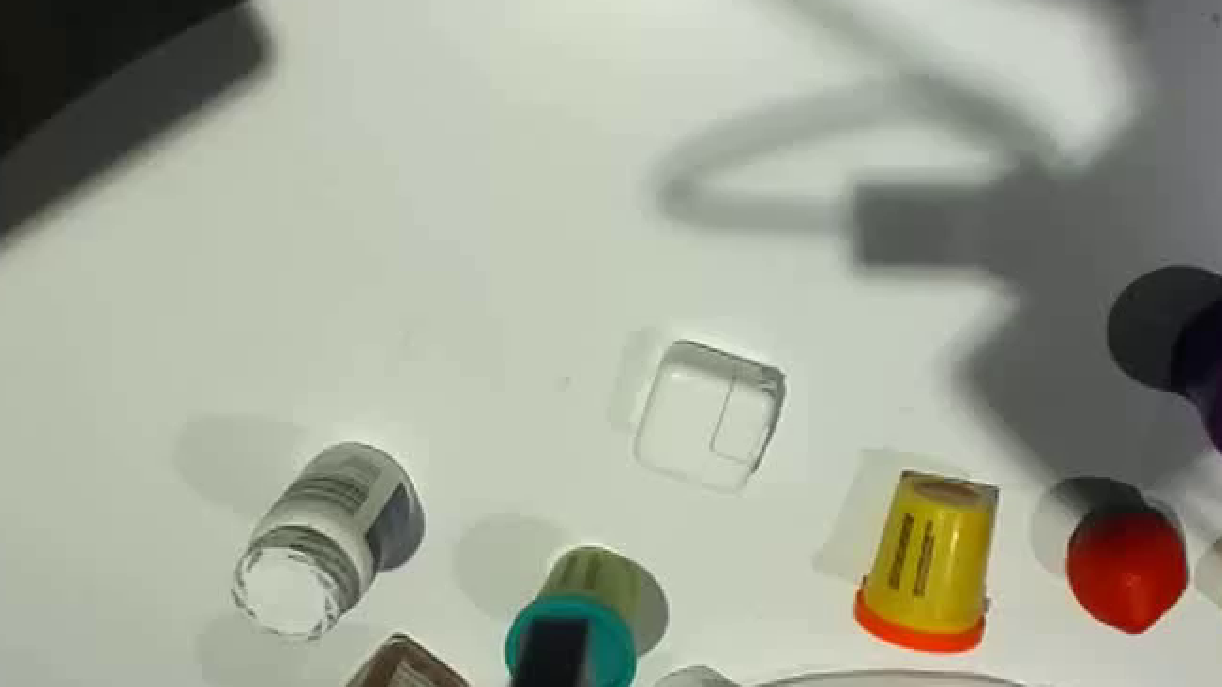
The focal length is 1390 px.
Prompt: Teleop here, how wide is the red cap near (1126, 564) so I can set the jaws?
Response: 1.7 inches

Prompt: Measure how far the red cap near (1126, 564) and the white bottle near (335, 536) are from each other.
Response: 11.3 inches

